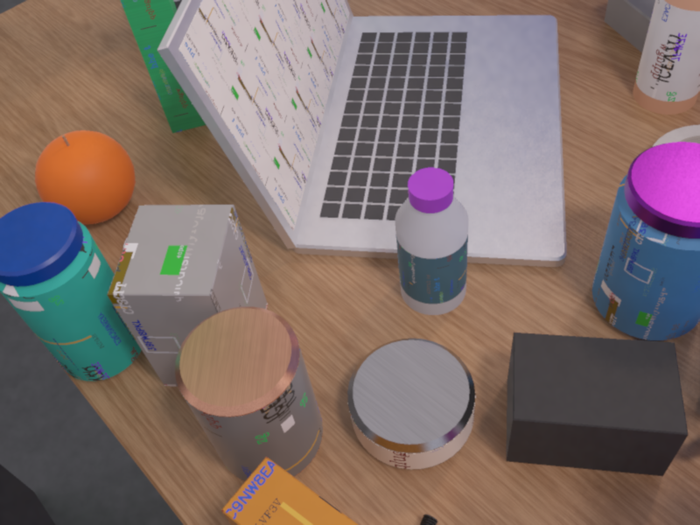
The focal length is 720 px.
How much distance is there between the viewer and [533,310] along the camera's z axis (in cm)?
54.6

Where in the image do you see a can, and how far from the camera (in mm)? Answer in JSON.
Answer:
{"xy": [411, 403], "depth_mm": 470}

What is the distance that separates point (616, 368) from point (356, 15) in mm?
530

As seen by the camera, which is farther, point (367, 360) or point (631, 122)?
point (631, 122)

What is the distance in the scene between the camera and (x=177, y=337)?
480 mm

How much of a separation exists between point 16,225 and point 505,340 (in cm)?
34.8

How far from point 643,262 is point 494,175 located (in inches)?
7.44

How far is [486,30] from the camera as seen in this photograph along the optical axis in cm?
75.0

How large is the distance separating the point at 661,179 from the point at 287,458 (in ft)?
0.953

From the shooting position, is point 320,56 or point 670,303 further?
point 320,56

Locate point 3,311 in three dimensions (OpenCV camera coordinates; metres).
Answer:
(-0.846, 0.118, 1.756)

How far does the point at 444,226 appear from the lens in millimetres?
484

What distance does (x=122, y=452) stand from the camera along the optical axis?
1.489 m

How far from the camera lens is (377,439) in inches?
18.09

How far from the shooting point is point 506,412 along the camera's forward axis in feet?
1.631

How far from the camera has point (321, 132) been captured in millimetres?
672

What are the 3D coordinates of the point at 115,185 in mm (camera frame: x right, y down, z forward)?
(-199, -66, 612)

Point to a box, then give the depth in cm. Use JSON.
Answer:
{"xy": [181, 276], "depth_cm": 44.8}

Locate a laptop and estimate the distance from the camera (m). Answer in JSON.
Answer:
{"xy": [381, 119], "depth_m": 0.681}

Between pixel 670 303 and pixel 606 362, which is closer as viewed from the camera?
pixel 606 362

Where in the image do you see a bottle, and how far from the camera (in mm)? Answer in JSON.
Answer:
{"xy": [432, 244], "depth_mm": 488}
